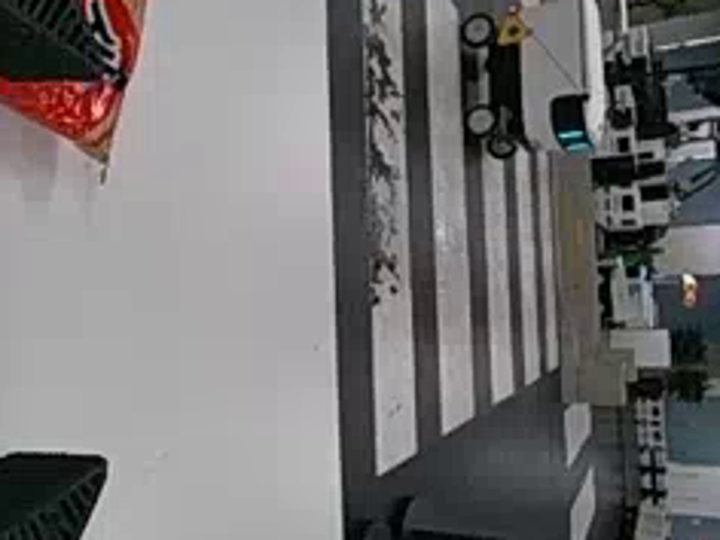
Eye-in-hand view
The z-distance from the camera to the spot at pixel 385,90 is 2.65 meters.
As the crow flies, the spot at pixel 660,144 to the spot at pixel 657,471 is 6.55 meters.
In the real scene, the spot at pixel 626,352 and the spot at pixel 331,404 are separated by 7.85 meters, point to point.
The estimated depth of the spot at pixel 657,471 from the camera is 12.40 meters.
